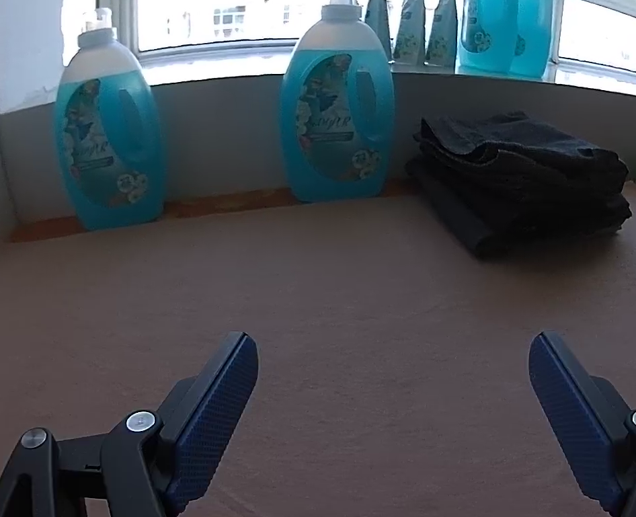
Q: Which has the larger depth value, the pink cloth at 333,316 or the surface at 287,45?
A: The farther one is the surface at 287,45.
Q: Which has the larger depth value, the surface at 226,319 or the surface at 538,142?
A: The farther one is the surface at 538,142.
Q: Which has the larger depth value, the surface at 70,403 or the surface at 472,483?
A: The farther one is the surface at 70,403.
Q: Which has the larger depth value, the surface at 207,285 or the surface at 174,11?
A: The farther one is the surface at 174,11.
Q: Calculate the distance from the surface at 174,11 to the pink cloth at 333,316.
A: Straight line: 1.236 m.
